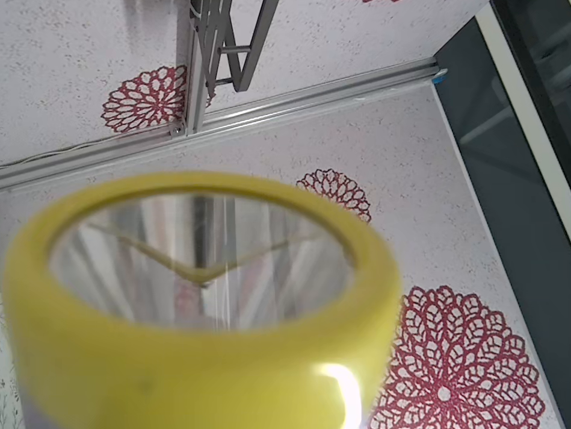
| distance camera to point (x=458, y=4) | 0.806 metres |
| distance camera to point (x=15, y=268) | 0.058 metres |
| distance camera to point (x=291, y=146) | 0.886 metres |
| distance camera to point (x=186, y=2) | 0.514 metres |
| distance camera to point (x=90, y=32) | 0.483 metres |
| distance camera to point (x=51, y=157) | 0.679 metres |
